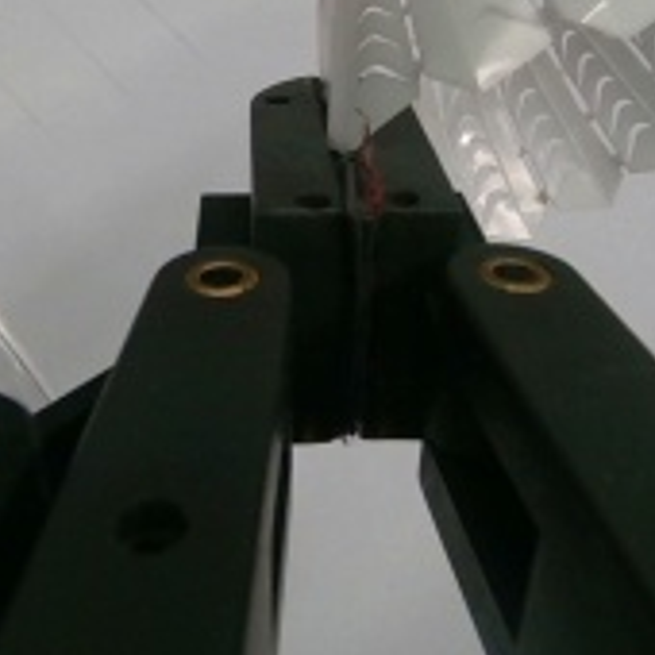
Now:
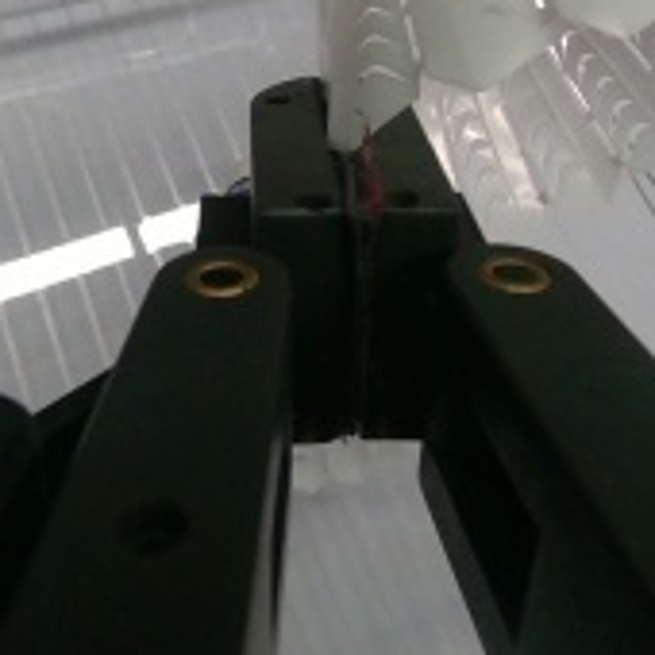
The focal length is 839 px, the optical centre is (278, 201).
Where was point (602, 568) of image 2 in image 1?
on the gripper
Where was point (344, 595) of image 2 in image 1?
out of view
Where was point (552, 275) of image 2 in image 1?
on the gripper
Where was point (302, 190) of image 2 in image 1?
on the gripper
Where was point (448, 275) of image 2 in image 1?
on the gripper
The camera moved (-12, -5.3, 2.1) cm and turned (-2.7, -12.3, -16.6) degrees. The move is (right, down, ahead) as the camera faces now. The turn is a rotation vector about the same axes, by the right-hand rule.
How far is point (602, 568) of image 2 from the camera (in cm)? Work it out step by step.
Match in image 1: it moves with the camera, so can't triangulate
Depth by eye ≈ 5.2 cm
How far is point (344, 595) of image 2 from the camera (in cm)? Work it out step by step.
Match in image 1: out of view, so can't triangulate
Depth by eye ≈ 19.3 cm
